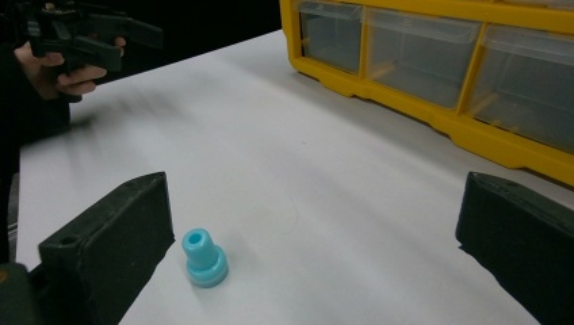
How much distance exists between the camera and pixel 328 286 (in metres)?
0.184

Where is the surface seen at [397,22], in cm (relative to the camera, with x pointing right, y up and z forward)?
(10.4, 13.2, 27.5)

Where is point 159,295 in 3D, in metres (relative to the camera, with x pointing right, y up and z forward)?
(-0.083, -0.087, 0.191)

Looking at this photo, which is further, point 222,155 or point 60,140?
point 60,140

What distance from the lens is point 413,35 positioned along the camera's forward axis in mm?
277

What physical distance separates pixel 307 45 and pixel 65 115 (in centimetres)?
33.1

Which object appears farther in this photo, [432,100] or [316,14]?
[316,14]

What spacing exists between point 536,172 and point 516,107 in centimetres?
5.7

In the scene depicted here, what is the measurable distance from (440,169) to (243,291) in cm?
19.1

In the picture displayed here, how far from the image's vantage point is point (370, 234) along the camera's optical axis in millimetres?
211

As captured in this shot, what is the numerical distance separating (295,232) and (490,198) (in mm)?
164

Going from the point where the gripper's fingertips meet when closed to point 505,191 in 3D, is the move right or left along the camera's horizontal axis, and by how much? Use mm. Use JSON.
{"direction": "right", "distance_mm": 39}

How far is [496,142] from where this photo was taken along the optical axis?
245 millimetres

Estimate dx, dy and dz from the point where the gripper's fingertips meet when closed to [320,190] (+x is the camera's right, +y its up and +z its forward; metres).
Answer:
(0.020, -0.017, 0.138)

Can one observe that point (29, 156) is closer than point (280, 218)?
No

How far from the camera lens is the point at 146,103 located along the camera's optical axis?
1.384 feet

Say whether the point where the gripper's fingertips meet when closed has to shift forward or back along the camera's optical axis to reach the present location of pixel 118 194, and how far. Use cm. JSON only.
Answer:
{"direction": "back", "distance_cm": 3.6}

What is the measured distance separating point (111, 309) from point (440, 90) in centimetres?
30.2

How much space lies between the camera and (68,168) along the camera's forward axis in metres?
0.314

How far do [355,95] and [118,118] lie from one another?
31.5 cm

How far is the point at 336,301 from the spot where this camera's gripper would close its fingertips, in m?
0.102

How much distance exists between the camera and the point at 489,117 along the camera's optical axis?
254 millimetres

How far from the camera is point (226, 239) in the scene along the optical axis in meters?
0.221

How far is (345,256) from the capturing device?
7.84 inches

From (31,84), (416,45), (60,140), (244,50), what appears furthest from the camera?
(244,50)

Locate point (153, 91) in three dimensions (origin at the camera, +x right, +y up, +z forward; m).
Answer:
(-0.206, 0.110, 0.454)

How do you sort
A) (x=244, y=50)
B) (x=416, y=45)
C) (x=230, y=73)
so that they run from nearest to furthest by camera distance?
(x=416, y=45) < (x=230, y=73) < (x=244, y=50)
